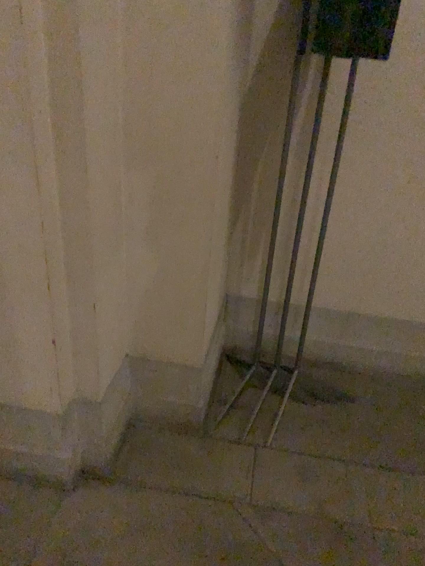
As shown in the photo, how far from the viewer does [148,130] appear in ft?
4.59

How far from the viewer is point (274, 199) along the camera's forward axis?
2.04 meters

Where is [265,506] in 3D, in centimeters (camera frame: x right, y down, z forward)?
(19, 81, 165)

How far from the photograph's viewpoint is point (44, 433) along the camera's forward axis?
1.57 meters

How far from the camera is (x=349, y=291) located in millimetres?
2180

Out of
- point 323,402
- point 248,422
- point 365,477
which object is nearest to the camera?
point 365,477

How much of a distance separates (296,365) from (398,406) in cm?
52

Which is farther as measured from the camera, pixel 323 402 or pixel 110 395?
pixel 323 402

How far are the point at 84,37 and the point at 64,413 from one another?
1.14 m

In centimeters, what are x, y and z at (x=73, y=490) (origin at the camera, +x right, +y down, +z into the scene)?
(-49, 75, 165)

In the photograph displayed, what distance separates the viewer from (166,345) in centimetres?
175

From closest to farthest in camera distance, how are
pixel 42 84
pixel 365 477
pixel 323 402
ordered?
pixel 42 84
pixel 365 477
pixel 323 402

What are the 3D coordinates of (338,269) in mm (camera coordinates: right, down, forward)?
(580, -32, 2143)

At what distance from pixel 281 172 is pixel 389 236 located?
0.55m

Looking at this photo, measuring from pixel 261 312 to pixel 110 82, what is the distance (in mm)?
1219

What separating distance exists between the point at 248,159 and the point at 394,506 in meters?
1.45

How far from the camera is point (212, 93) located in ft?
4.36

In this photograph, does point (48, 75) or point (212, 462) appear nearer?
point (48, 75)

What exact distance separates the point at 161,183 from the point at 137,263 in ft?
0.95

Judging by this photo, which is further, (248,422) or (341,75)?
(248,422)

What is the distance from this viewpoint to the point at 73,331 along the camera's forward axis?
55.1 inches

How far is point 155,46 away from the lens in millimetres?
1292

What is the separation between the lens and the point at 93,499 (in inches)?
64.1
